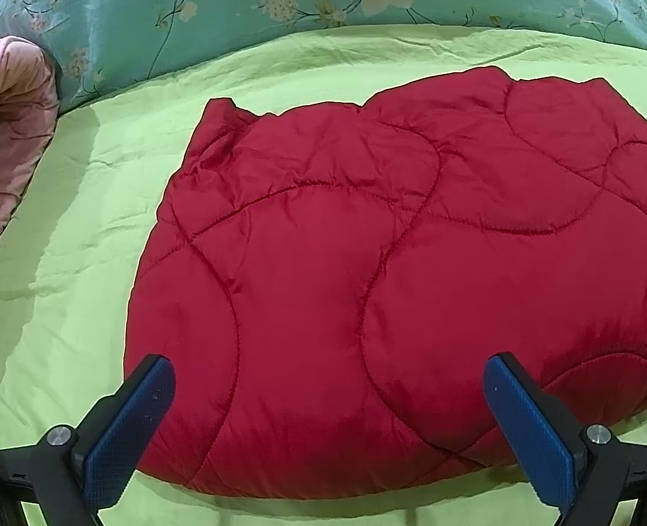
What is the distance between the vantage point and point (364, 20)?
474 mm

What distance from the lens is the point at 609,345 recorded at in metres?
0.138

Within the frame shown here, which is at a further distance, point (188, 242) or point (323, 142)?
point (323, 142)

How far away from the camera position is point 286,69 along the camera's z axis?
481 mm

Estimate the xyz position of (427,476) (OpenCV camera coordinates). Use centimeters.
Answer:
(5.3, 11.1, 16.2)

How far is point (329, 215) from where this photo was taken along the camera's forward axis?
0.698 ft

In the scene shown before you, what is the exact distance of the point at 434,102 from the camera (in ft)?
0.888

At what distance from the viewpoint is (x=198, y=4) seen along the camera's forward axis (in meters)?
0.419

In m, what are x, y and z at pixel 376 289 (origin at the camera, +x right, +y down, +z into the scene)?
(0.026, 0.013, 0.181)

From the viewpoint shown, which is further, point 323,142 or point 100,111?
point 100,111

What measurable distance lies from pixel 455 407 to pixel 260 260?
126 mm

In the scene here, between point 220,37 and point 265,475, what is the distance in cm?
56.1

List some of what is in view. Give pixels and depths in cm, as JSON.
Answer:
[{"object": "lime-green bed sheet", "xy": [67, 276], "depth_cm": 33.3}, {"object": "folded red quilted padded garment", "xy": [424, 270], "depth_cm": 18.1}]

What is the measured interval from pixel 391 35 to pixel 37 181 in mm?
609

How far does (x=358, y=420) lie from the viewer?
153 millimetres

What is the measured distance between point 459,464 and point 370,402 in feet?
0.207

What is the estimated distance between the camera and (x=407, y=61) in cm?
48.0

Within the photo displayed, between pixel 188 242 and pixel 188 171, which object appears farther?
pixel 188 171
